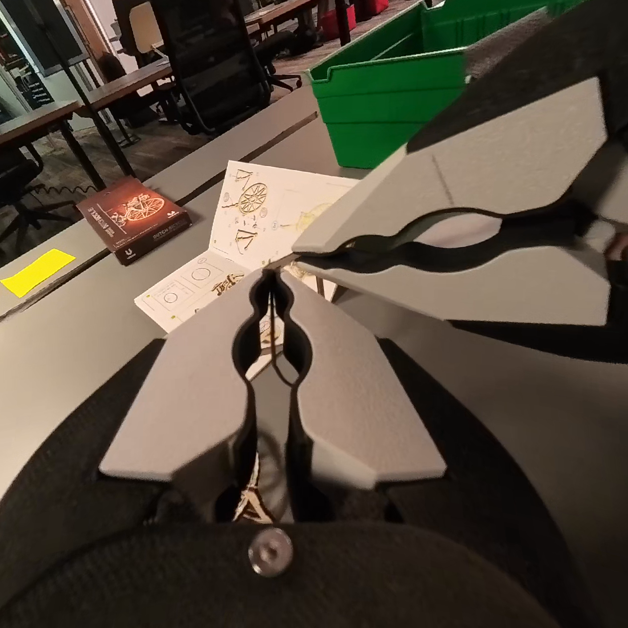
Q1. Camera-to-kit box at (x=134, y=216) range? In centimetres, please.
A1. approx. 41.7 cm

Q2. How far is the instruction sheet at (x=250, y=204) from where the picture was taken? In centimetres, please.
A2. approx. 31.1 cm

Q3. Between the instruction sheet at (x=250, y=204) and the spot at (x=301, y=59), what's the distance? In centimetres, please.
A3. approx. 523.4 cm

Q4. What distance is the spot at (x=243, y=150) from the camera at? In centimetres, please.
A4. approx. 53.9 cm

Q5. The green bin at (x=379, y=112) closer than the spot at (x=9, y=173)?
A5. yes

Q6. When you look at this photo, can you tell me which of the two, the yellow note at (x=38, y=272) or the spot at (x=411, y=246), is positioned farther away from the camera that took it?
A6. the yellow note at (x=38, y=272)

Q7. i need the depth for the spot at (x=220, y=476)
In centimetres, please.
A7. approx. 6.7 cm

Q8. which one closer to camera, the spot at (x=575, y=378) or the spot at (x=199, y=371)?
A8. the spot at (x=199, y=371)

